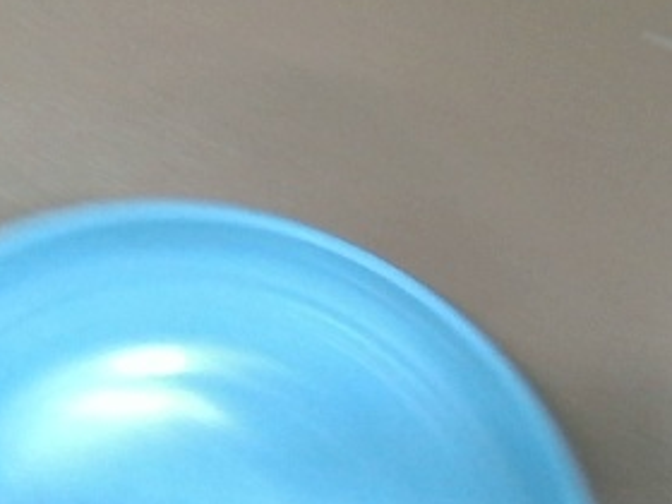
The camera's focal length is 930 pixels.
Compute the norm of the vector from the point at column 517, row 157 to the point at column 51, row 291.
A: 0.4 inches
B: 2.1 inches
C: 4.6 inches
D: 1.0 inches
C
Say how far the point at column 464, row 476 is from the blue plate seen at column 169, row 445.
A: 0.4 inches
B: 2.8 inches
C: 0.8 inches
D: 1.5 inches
B
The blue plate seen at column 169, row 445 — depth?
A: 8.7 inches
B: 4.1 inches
A
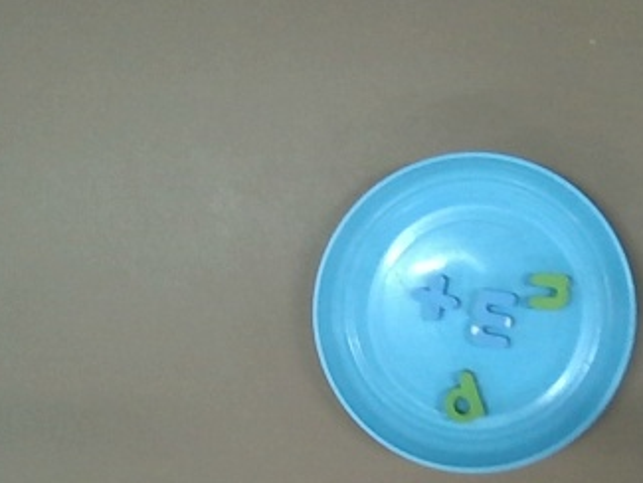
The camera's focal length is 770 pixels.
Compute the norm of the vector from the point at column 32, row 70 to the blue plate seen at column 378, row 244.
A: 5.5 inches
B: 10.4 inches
B
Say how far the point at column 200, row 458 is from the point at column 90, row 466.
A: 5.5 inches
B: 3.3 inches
B
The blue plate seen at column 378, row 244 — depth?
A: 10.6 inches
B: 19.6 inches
B
